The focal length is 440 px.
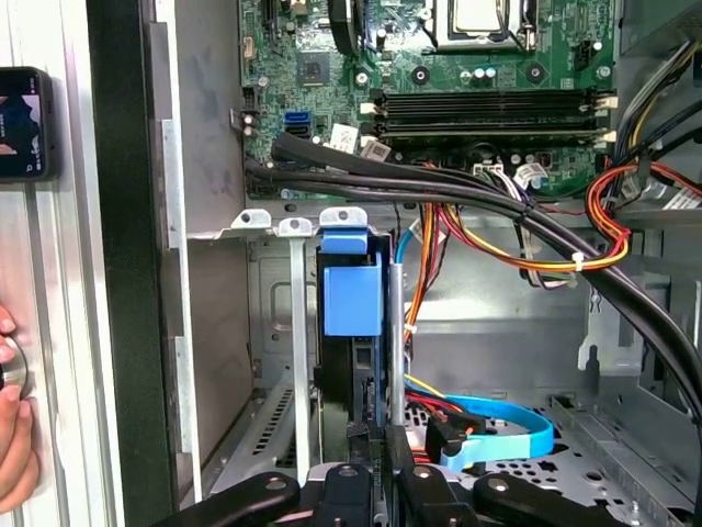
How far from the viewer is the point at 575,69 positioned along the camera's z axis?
0.278 meters

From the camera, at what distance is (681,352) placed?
7.42 inches

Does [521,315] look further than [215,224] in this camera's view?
Yes

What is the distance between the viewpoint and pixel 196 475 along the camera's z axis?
0.161 meters

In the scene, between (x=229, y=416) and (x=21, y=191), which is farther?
(x=21, y=191)

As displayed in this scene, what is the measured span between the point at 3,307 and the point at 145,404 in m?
0.265

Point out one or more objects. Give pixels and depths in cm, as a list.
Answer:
- disk (353, 288): 16.0 cm

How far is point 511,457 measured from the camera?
0.141 m

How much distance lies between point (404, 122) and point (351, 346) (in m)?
0.174

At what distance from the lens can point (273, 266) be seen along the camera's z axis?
31.7cm

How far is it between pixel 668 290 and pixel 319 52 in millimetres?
288

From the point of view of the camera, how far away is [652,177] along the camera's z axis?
259 mm

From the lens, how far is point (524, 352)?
31.6 centimetres

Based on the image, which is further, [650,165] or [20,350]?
[20,350]

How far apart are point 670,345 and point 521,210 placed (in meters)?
0.092

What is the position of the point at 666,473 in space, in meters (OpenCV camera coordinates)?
(0.167, 0.108, 0.227)

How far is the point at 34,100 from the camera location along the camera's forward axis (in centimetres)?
30.4

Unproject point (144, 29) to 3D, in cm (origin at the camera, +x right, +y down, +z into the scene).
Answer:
(-6.8, -7.8, 14.0)
